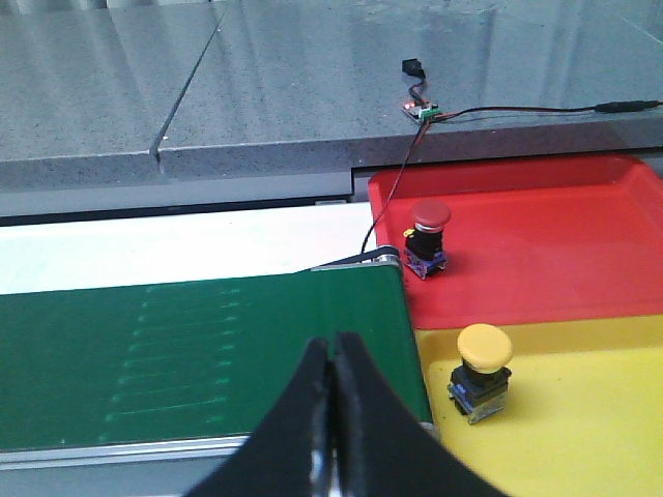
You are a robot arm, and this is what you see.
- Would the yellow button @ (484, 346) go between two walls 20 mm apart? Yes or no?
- no
